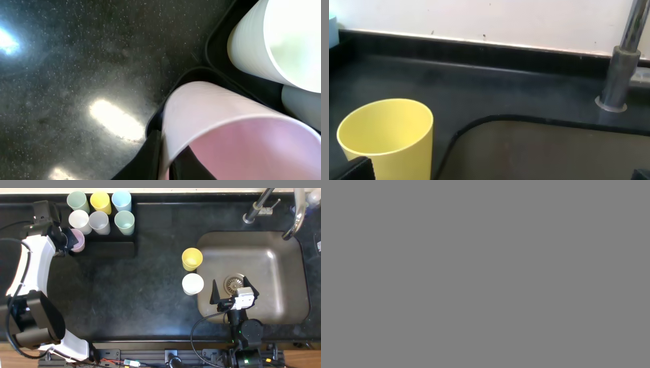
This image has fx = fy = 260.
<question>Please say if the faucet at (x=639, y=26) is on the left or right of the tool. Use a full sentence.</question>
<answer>Relative to the gripper, the faucet at (x=639, y=26) is on the right.</answer>
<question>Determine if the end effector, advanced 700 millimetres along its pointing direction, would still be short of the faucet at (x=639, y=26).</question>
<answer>no</answer>
